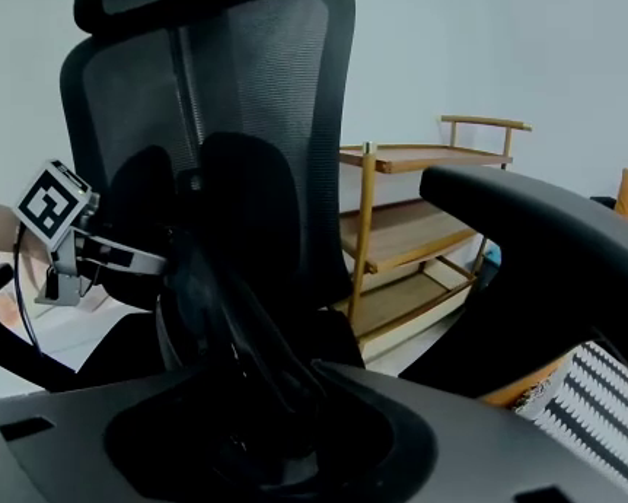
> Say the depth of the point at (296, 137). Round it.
About 29 cm
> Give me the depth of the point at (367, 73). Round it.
About 61 cm
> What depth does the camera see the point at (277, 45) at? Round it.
About 26 cm
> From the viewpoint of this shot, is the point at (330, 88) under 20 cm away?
No
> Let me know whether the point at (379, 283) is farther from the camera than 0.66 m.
Yes
